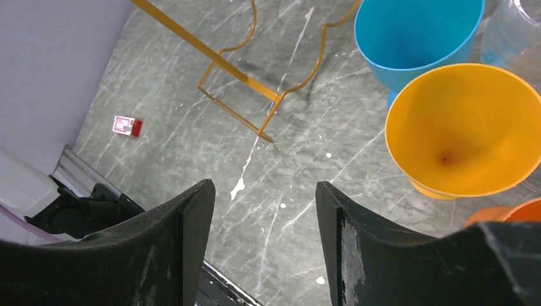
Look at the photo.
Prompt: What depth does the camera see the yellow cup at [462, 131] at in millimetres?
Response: 228

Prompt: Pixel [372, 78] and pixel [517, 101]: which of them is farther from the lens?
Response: pixel [372, 78]

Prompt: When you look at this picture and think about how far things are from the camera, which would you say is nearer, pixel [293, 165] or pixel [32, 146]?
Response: pixel [293, 165]

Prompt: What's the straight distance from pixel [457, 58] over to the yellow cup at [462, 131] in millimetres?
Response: 74

